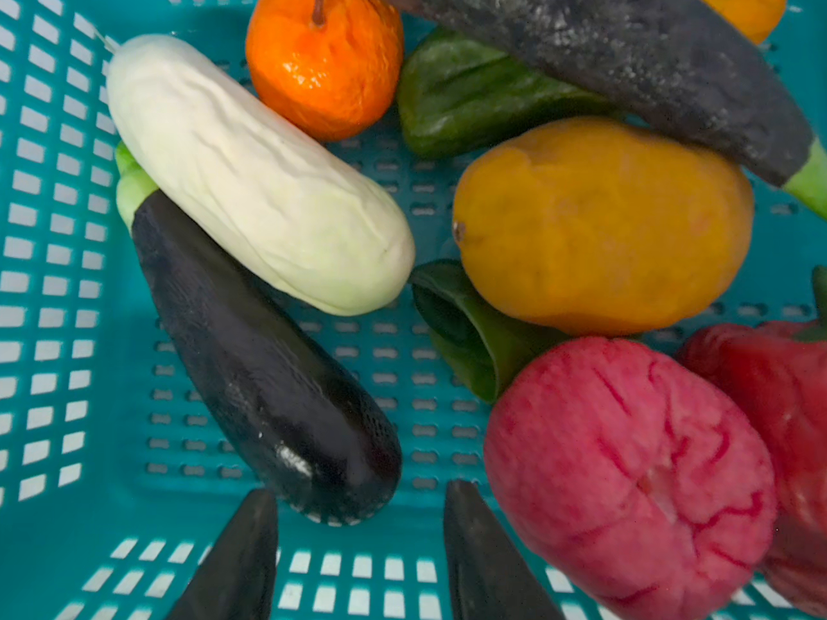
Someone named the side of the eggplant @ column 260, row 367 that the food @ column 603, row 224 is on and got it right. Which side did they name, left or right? Right.
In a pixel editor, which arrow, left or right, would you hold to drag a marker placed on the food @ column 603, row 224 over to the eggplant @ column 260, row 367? Left.
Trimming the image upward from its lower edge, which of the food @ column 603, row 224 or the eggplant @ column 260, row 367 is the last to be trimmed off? The food.
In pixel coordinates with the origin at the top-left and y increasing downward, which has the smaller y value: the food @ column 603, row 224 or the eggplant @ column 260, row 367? The food.
